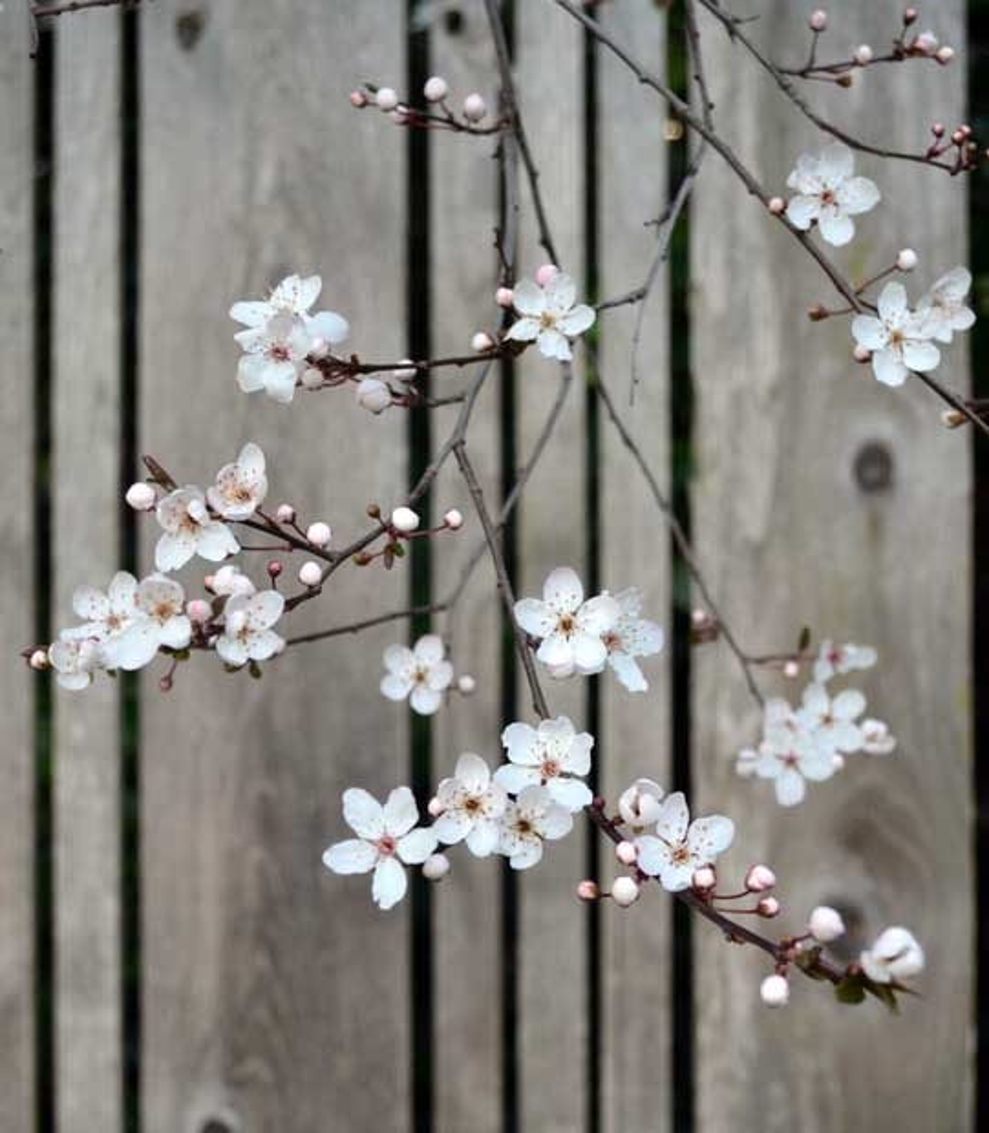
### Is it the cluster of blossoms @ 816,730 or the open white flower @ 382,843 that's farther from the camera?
The cluster of blossoms.

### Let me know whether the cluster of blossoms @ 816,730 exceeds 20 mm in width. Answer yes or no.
Yes

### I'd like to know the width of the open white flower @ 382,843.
I'd estimate 0.9 in.

